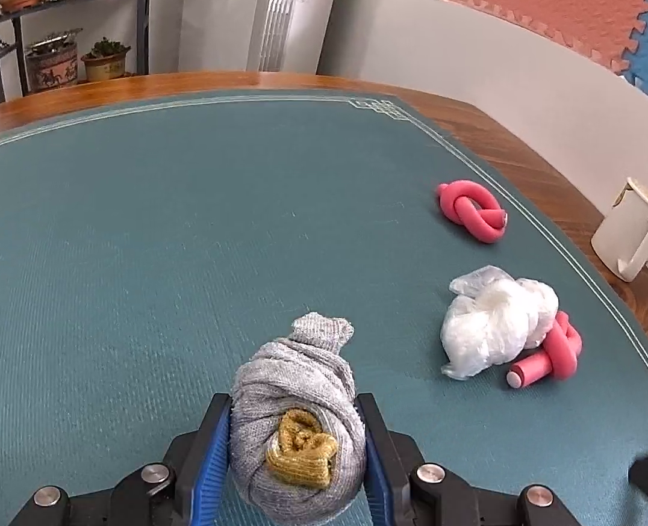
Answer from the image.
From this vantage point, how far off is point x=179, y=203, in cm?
25.0
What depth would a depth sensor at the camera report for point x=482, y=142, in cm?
52.4
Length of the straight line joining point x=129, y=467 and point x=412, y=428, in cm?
13.0
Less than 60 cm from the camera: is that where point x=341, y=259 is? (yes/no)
Yes
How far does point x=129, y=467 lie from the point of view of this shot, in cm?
11.9
